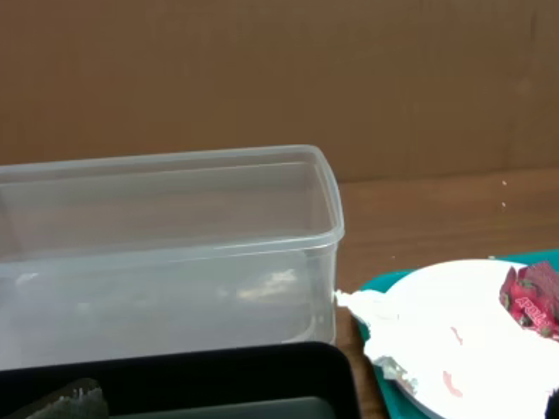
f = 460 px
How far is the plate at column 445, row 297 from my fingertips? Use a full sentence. The distance from the fingertips to the plate at column 445, row 297 is 0.305 meters.
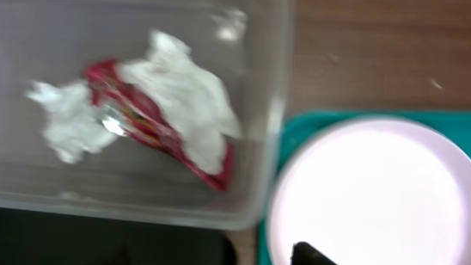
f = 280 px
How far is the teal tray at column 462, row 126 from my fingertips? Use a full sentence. The distance from the fingertips to the teal tray is 0.275 meters.
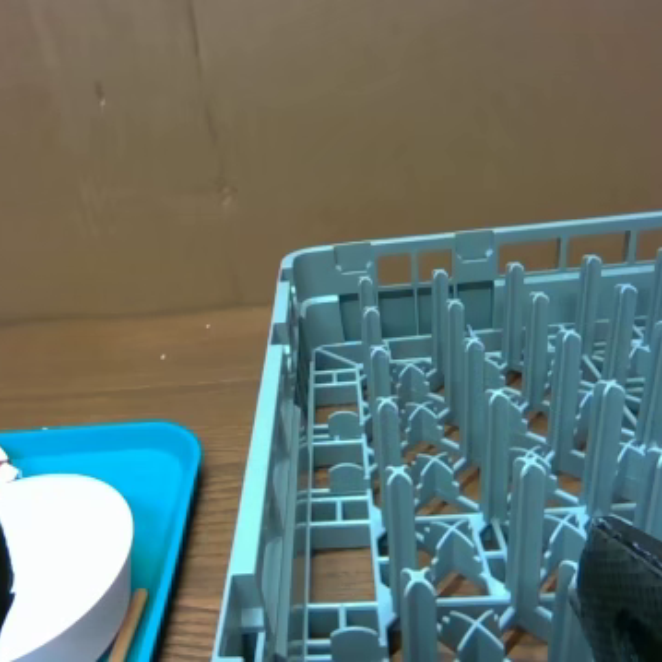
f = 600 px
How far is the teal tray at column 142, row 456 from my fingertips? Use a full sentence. The distance from the fingertips to the teal tray is 0.352 meters.
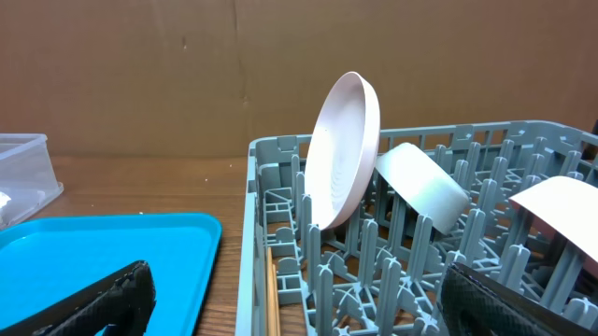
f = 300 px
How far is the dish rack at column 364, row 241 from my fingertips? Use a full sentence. The distance from the fingertips to the dish rack is 0.196 meters.
